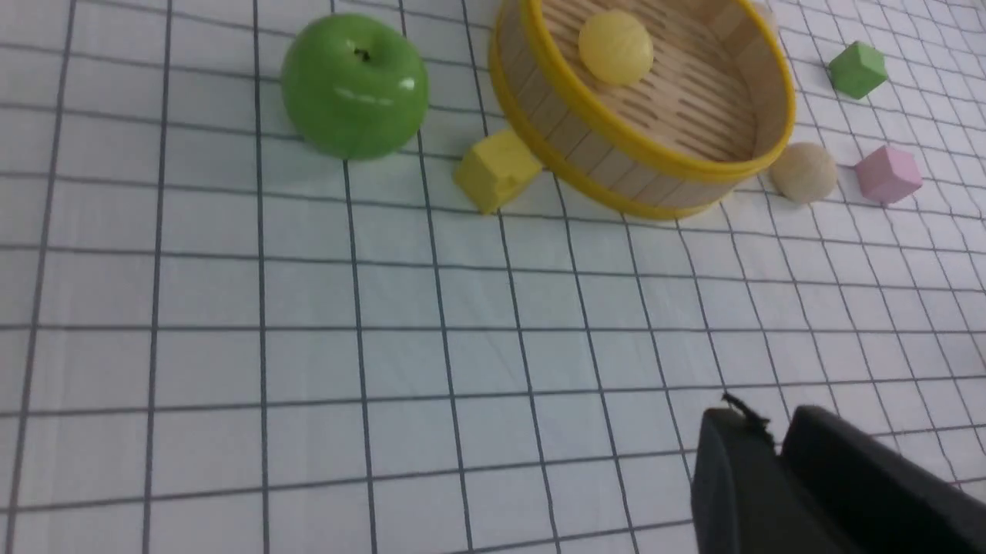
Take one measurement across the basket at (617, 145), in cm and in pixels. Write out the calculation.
True size ≈ 20.8 cm
Opposite edges: (502, 110), (795, 110)
Apparent size = 795 − 502 = 293 px
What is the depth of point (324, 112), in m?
0.360
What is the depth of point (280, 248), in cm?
36.4
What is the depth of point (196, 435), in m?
0.313
